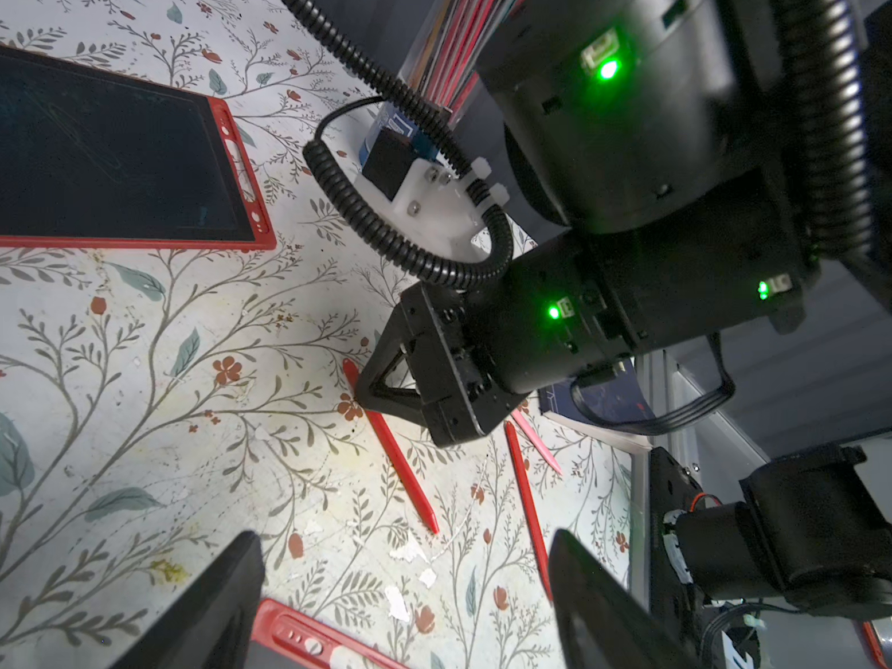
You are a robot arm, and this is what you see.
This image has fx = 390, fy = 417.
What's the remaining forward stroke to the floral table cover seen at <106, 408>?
0.080 metres

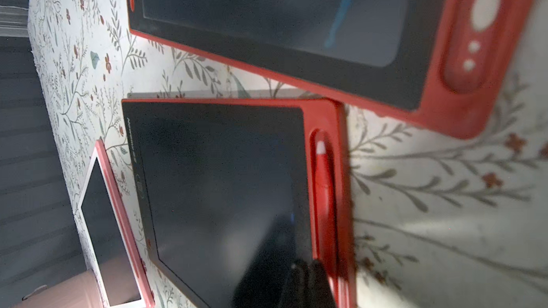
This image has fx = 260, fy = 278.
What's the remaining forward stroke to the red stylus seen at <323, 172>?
0.013 metres

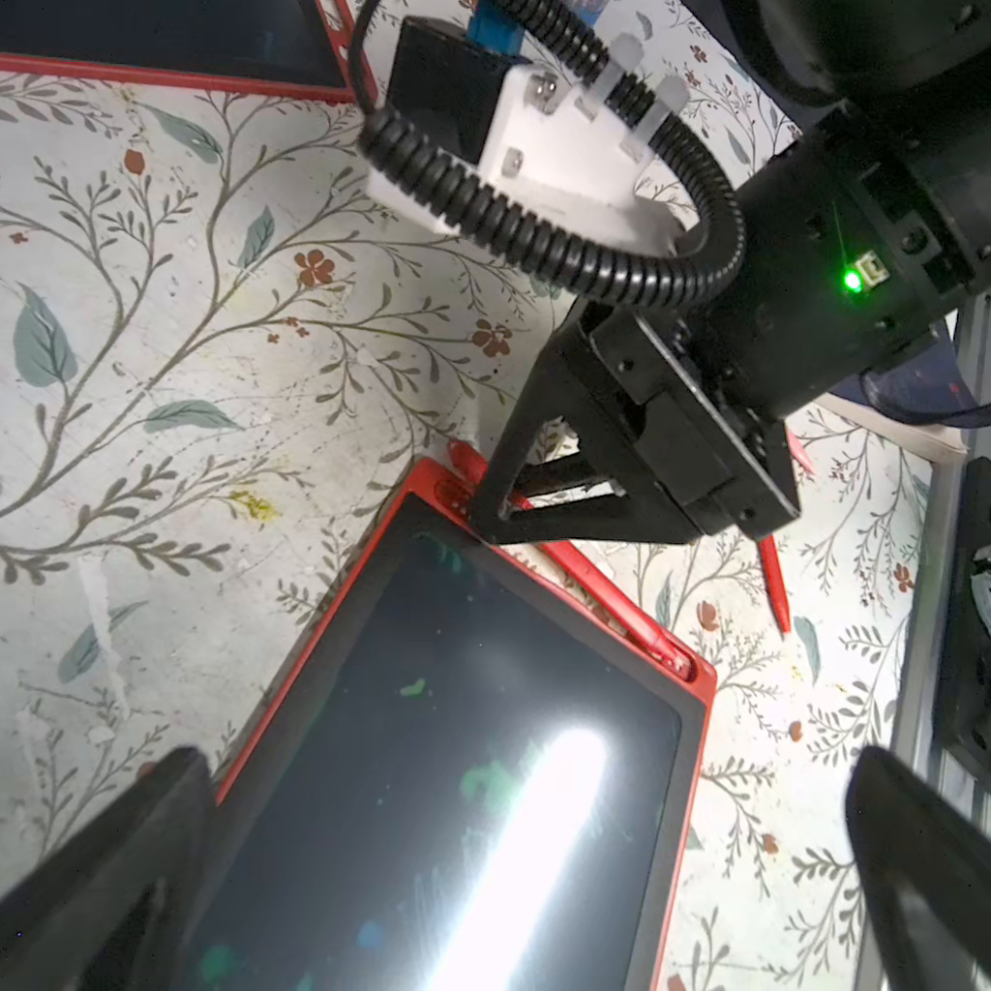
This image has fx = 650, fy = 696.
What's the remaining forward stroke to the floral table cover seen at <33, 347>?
0.116 metres

